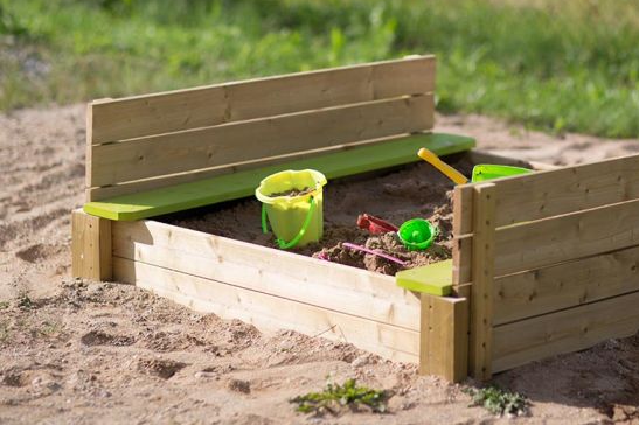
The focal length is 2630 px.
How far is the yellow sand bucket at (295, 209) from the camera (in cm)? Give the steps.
Edges: (290, 169), (290, 249)
Physical span: about 28.8 cm
Span in pixels = 249 - 169 = 80 px
Depth = focal length * physical span / span in pixels = 2630 * 28.8 / 80 = 946.8 cm
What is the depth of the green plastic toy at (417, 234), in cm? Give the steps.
Edges: (397, 234), (437, 234)
Physical span: about 14.1 cm
Span in pixels = 437 - 397 = 40 px
Depth = focal length * physical span / span in pixels = 2630 * 14.1 / 40 = 927.1 cm
